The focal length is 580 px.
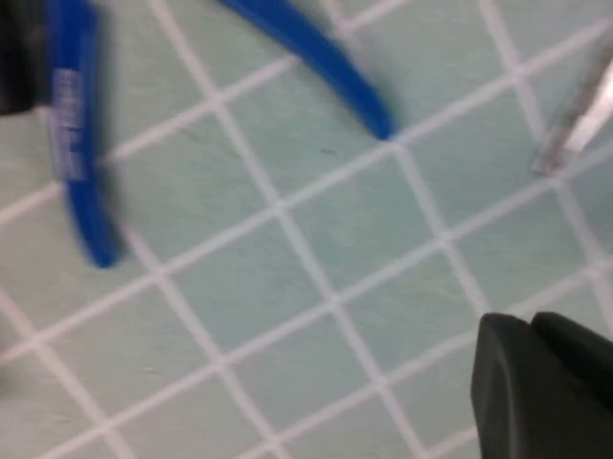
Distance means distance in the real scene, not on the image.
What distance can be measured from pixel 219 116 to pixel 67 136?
48 mm

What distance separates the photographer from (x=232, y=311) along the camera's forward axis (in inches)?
8.20

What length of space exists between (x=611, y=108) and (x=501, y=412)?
152 mm

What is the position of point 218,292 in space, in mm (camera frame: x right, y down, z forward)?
(-30, 18, 206)

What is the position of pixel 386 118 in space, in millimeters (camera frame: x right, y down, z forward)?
(28, -41, 194)

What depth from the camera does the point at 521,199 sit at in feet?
0.702

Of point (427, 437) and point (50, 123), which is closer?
point (50, 123)

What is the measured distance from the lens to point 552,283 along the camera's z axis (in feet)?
0.736

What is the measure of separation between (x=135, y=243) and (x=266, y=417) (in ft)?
0.271

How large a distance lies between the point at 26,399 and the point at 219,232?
9.0 cm

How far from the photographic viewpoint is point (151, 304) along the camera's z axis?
0.667 ft

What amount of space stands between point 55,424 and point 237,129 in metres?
0.124

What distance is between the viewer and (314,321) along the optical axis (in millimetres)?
214

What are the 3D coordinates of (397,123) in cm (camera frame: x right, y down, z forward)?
(3.3, -4.1, 20.0)

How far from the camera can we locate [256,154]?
0.195m

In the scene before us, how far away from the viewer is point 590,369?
90 millimetres

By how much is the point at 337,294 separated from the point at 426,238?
3.8cm

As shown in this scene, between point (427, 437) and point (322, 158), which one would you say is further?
point (427, 437)

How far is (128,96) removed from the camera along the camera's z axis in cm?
18.4

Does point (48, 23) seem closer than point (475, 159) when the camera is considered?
Yes

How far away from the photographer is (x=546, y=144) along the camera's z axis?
210 millimetres
